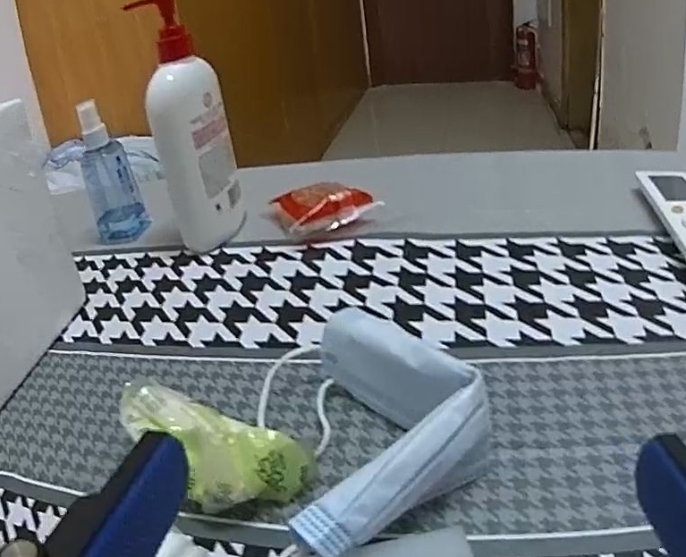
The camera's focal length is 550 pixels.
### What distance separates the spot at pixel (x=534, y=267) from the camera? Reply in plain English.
Approximately 339 mm.

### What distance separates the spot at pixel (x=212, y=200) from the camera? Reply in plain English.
Approximately 407 mm.

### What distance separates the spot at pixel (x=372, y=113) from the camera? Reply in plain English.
Approximately 3225 mm.

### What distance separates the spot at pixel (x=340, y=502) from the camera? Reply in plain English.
Approximately 175 mm.

